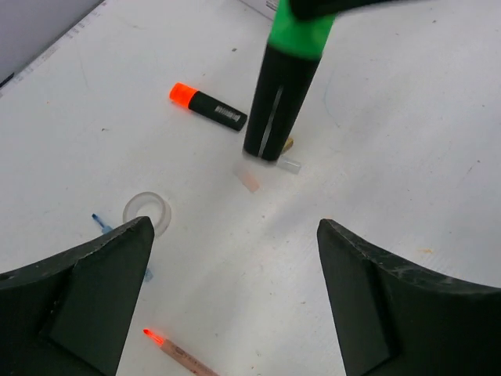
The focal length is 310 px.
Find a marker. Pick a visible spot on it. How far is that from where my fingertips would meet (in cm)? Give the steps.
Where the fingertips would meet: at (233, 225), depth ≈ 14.9 cm
Marker: at (183, 95), depth ≈ 39.1 cm
Ahead = object depth − fingertip depth = 39.1 − 14.9 = 24.2 cm
Right of the fingertips ≈ -7.3 cm
Down from the fingertips ≈ -13.8 cm
Distance = √(ahead² + right² + down²) = √(24.2² + (-7.3)² + (-13.8)²) = 28.8 cm
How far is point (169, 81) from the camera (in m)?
0.419
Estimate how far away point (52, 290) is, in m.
0.076
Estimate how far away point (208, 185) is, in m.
0.364
